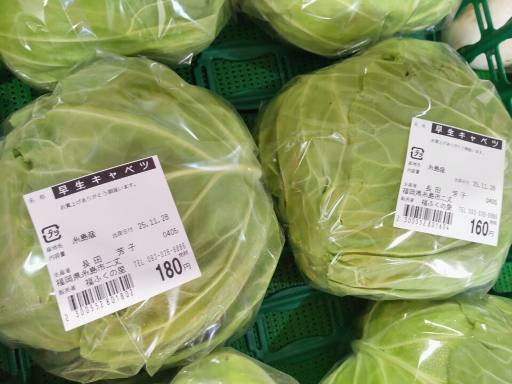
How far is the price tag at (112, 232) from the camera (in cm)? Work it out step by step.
Opposite edges: (46, 267), (182, 222)
True size ≈ 5.7 cm
Size in the image = √((182 - 46)² + (267 - 222)²) = 143 px
Focal length ≈ 350 px
Depth = focal length · true size / size in the image = 350 · 5.7 / 143 = 14.0 cm
